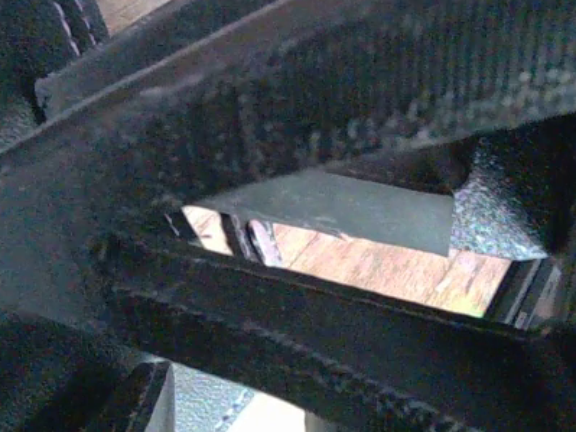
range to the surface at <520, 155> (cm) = 8.3
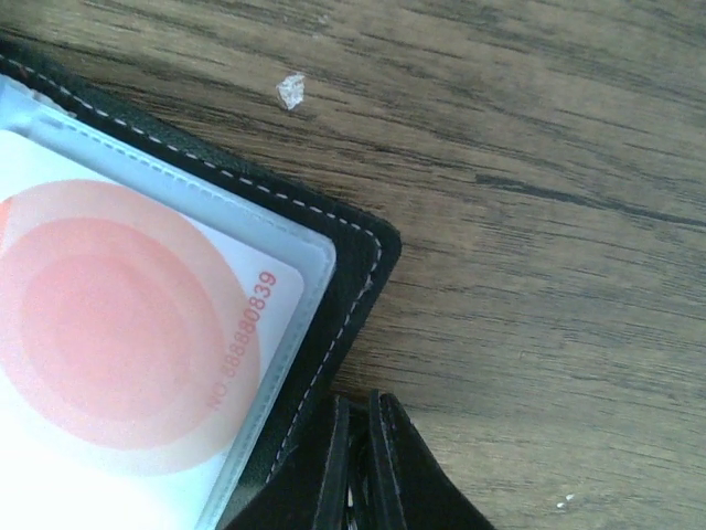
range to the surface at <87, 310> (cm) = 7.5
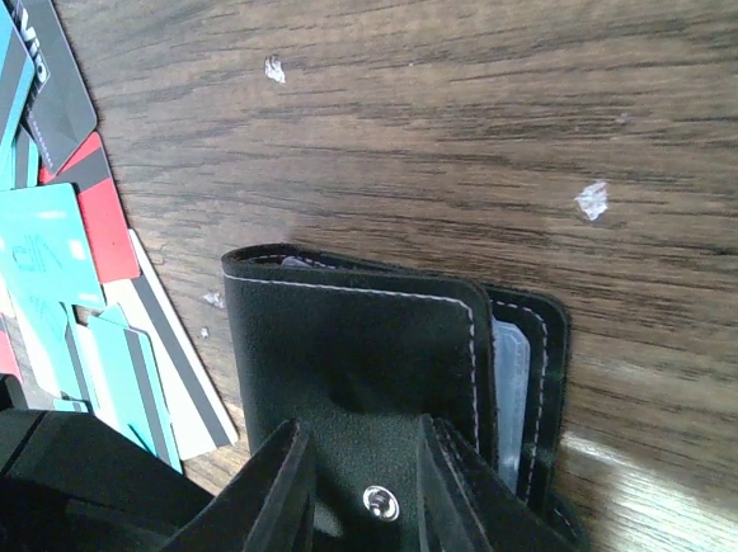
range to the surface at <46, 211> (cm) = 21.3
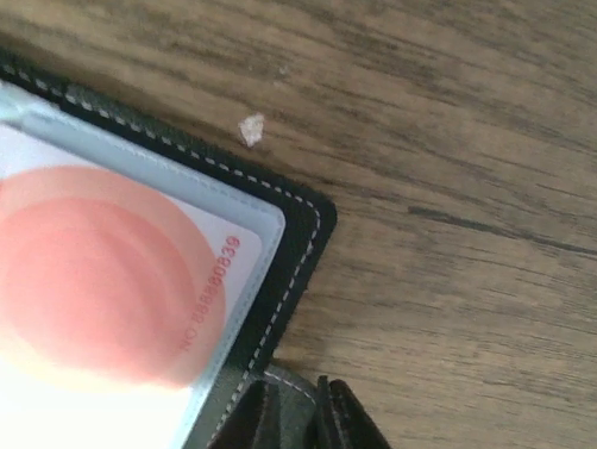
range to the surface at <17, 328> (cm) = 9.2
